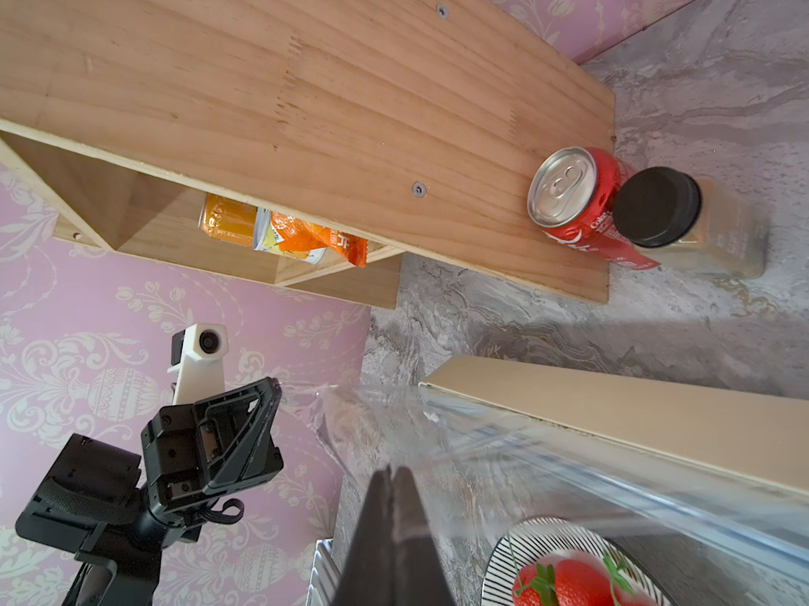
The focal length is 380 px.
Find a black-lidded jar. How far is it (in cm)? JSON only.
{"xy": [664, 215], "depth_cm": 21.2}
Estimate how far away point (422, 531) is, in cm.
7.5
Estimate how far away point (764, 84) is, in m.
0.27
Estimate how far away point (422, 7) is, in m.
0.27
